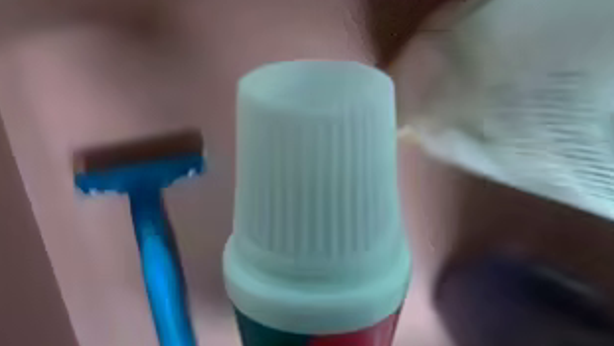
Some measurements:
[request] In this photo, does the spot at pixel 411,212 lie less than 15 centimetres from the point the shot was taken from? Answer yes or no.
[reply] no
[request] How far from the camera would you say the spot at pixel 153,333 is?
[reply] 21.0 centimetres.
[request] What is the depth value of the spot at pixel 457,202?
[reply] Roughly 21.6 centimetres from the viewpoint.
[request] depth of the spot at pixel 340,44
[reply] That's 20.5 centimetres.
